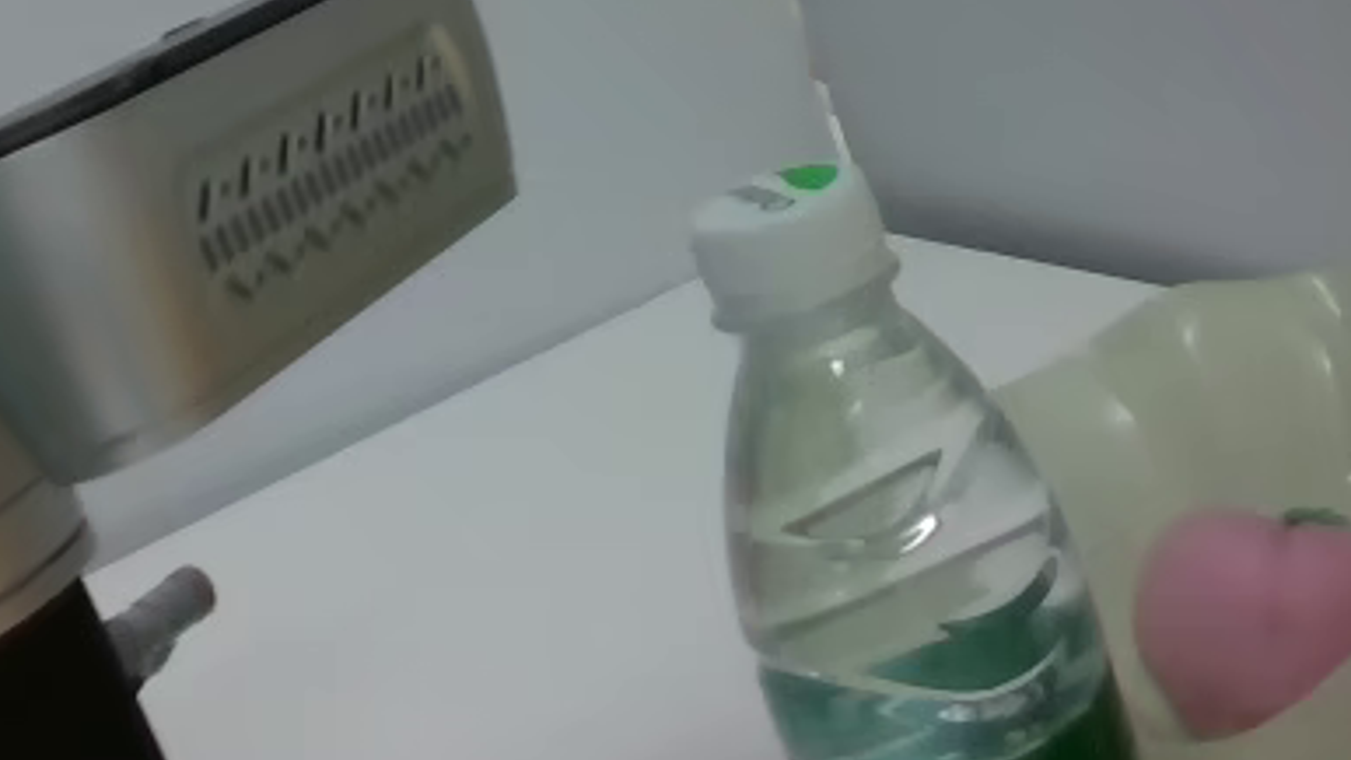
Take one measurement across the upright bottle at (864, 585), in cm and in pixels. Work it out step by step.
Actual size: about 5.8 cm
Edge pixels: (744, 623), (1065, 523)
Size in the image = sqrt((1065 - 744)^2 + (623 - 523)^2) = 336 px
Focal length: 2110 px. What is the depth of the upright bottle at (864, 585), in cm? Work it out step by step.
Distance = focal length * actual size / size in the image = 2110 * 5.8 / 336 = 36.4 cm
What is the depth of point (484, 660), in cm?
64.9
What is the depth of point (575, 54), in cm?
92.2
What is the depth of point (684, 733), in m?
0.56
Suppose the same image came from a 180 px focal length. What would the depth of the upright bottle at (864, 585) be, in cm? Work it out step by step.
Distance = focal length * actual size / size in the image = 180 * 5.8 / 336 = 3.1 cm
